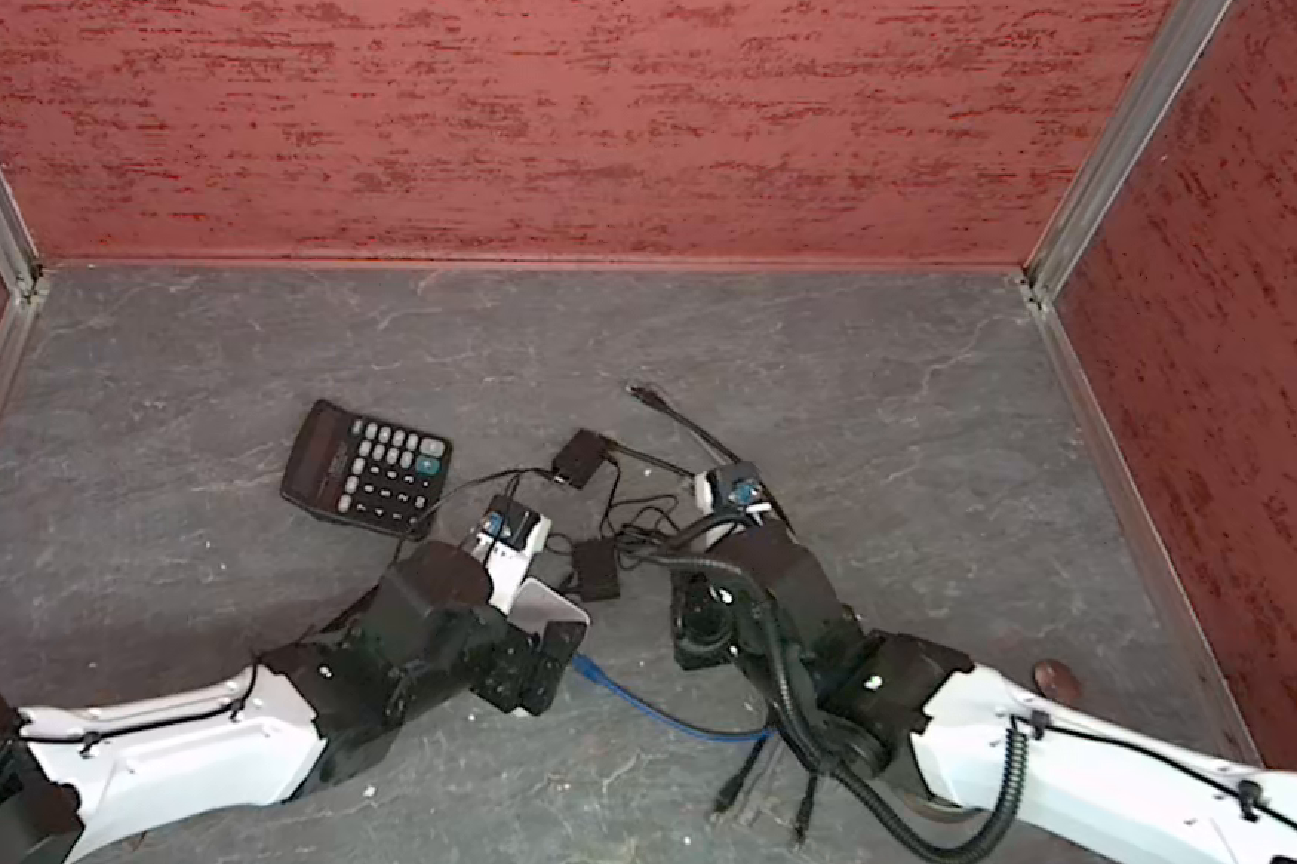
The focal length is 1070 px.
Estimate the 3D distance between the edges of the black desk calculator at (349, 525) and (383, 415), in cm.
11.7
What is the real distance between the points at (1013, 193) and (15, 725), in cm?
113.7
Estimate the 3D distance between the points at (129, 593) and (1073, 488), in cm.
91.4
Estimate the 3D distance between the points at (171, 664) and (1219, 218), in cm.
104.2
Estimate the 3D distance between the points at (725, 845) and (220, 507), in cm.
54.2
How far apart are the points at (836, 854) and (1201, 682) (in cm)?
41.5
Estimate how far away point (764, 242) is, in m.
1.25
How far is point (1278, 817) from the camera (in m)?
0.46
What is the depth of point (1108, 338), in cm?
118.1
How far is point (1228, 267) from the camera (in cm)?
98.9
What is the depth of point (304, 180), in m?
1.18
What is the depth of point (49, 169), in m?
1.17
